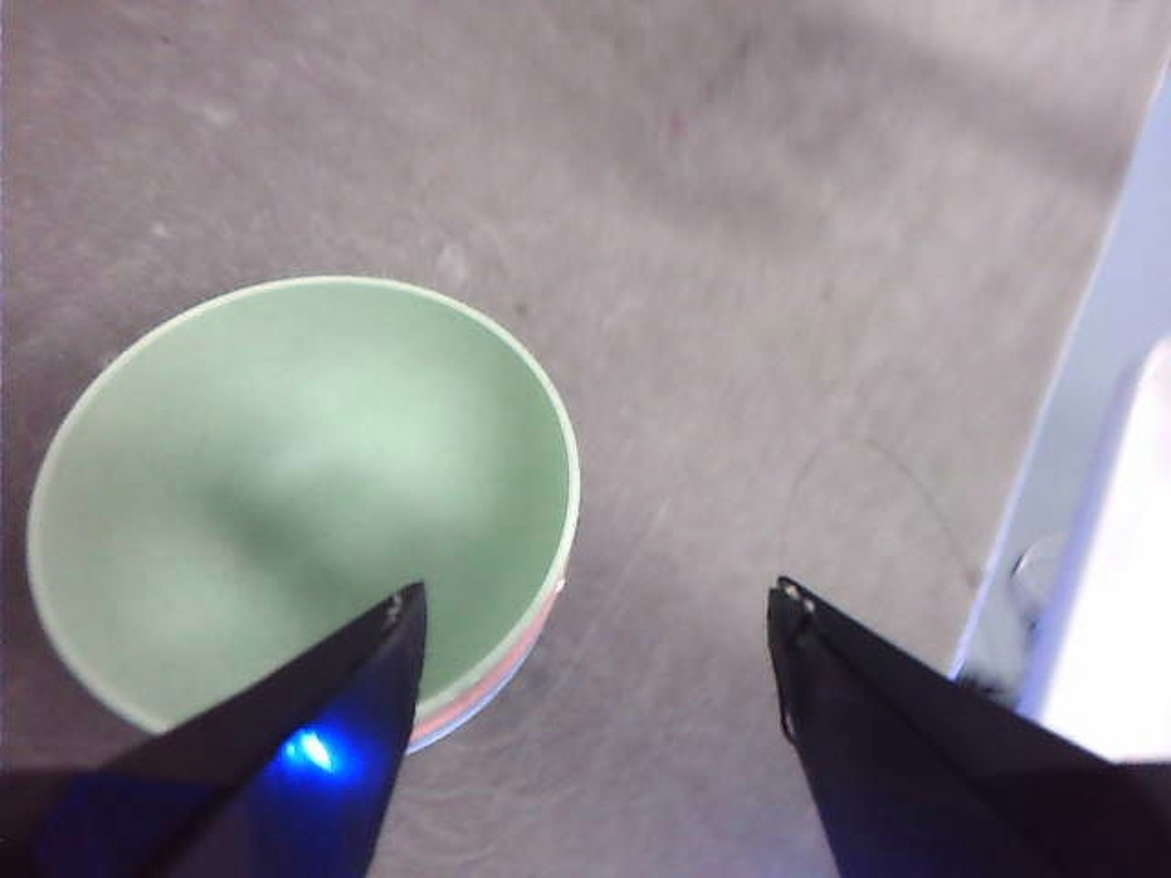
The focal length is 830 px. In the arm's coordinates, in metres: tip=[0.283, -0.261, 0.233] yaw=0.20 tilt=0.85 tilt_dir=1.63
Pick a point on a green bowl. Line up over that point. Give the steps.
Green bowl: pixel (293, 496)
Where the gripper would land: (519, 767)
Gap right in the image ≈ -0.088 m
Gap up in the image ≈ 0.085 m
Image right, in the arm's axes = (cos(yaw), sin(yaw)) = (cos(0.20), sin(0.20)) = (0.980, 0.199)
Image up, in the arm's axes = (-sin(yaw), cos(yaw)) = (-0.199, 0.980)
Move = gap right · image right + gap up · image up = -0.088 · (0.980, 0.199) + 0.085 · (-0.199, 0.980) = (-0.103, 0.066) m
Goal = tip + move = (0.283, -0.261) + (-0.103, 0.066) = (0.180, -0.195) m
Length of the move = √((-0.103)² + 0.066²) = 0.122 m
Lined up before moving (within 0.02 m)? 0.122 ≥ 0.02, so no
